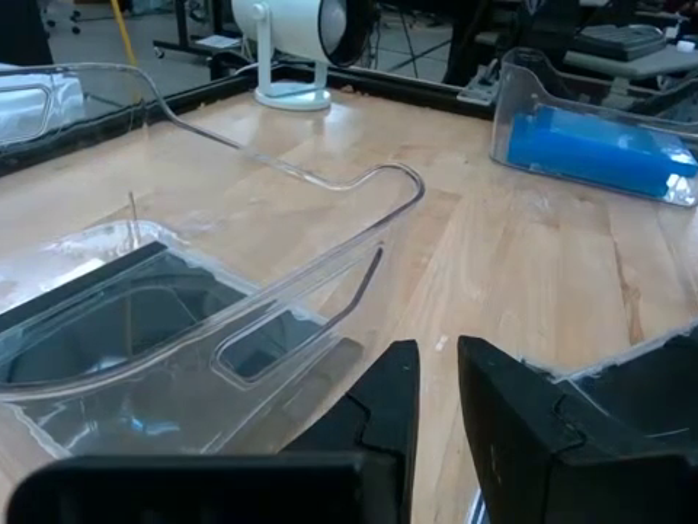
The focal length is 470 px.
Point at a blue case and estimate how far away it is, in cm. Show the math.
Location: (579, 146)
Opposite edges: (512, 131), (697, 173)
Span in the image = sqrt((697 - 512)^2 + (173 - 131)^2) = 190 px
True span ≈ 20.0 cm
Depth = focal length * true span / span in the image = 470 * 20.0 / 190 = 49.5 cm
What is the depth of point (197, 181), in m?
0.428
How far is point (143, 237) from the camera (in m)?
0.343
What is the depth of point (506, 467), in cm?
7.5
